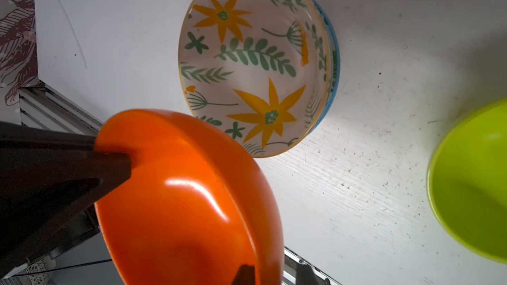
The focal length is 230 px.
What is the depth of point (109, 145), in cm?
10.4
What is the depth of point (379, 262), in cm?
25.7
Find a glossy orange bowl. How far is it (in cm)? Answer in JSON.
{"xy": [189, 220], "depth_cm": 13.5}
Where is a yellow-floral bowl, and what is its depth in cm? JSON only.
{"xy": [260, 62], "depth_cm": 20.4}
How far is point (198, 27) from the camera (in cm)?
17.7
